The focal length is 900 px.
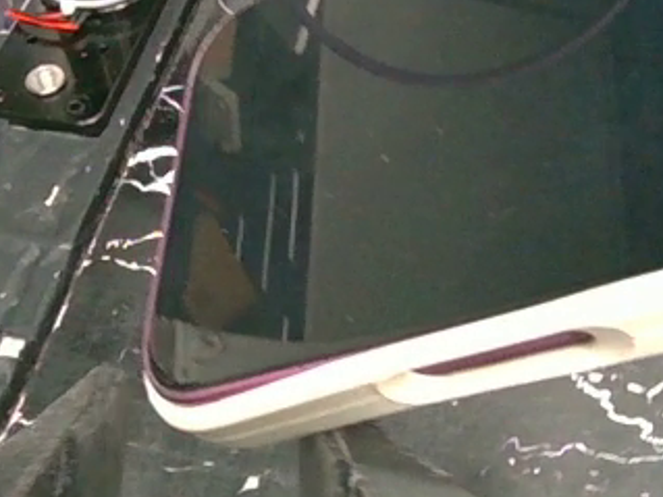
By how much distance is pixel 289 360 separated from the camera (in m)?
0.105

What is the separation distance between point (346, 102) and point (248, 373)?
38 mm

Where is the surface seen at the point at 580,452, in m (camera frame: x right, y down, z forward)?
(0.089, 0.073, 0.330)

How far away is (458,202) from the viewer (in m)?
0.100

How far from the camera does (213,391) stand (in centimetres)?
11.1

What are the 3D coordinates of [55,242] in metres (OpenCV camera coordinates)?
(-0.122, -0.003, 0.388)

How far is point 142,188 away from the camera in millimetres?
402

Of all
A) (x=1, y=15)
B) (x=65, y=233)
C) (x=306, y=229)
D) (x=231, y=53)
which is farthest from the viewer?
(x=1, y=15)

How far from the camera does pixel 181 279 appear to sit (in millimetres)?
124

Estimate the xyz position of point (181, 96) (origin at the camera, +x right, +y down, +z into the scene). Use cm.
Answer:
(-7.4, -7.4, 43.7)

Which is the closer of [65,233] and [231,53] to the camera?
[231,53]

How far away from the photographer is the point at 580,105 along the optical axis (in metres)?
0.095

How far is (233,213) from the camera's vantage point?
0.124m

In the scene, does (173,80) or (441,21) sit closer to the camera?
(441,21)

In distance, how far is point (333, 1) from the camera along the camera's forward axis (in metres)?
0.132

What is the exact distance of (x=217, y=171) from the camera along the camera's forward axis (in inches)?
5.15

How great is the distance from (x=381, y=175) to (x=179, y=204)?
3.7 cm

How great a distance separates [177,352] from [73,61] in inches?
14.13

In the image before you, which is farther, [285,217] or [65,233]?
[65,233]

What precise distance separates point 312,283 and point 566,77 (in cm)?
3.6

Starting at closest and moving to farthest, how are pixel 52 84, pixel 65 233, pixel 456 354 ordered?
pixel 456 354, pixel 65 233, pixel 52 84
